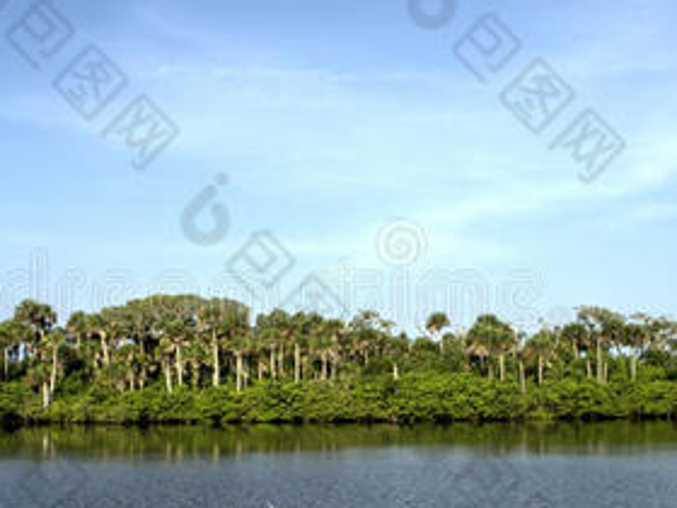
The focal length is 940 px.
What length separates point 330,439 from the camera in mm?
74428

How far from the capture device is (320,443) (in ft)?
231

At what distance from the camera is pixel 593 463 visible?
57847mm

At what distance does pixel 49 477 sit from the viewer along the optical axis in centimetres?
4963

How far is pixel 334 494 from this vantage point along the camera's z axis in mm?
44965

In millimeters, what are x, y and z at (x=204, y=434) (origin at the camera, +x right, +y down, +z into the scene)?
(-11334, 15203, 78038)

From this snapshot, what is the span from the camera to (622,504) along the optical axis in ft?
139

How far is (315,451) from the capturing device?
6525 centimetres

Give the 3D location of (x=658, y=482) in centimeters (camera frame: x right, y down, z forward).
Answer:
(1636, 1180, 4910)

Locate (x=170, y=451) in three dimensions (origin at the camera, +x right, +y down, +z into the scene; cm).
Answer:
(-1163, 1364, 6390)

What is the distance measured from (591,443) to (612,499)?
89.0 feet

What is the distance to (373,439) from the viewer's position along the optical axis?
246ft

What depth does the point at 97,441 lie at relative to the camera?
70180mm
